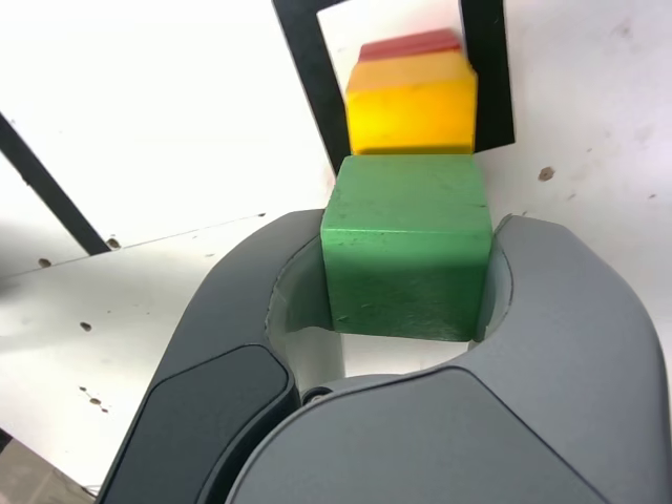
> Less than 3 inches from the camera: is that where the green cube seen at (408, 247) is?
No.
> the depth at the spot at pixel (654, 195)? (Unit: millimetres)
Depth: 222 millimetres.
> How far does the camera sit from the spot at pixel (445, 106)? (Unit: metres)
Roughly 0.124 metres.
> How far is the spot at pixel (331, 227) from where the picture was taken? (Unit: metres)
It's 0.098 metres away.
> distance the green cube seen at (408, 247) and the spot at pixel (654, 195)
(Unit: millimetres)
Just about 205 millimetres.
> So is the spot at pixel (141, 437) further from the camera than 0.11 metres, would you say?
No.
